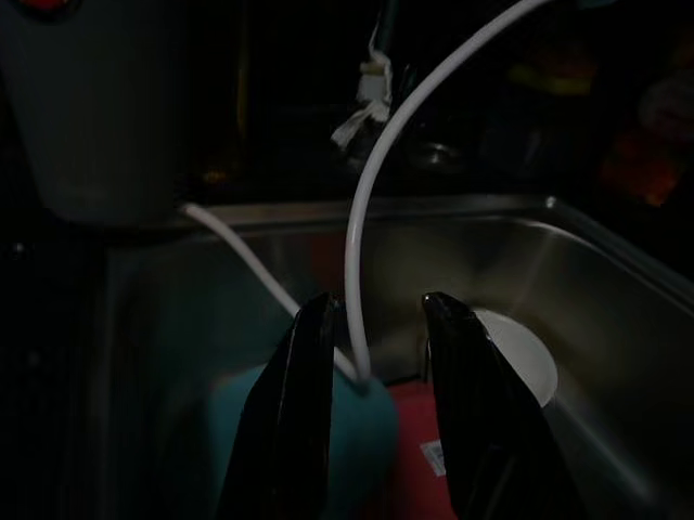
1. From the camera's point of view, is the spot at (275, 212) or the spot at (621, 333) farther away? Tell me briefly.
The spot at (621, 333), by depth.
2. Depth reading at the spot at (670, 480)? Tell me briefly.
Roughly 0.447m from the viewpoint.
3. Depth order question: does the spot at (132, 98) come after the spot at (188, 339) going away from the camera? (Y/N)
N.
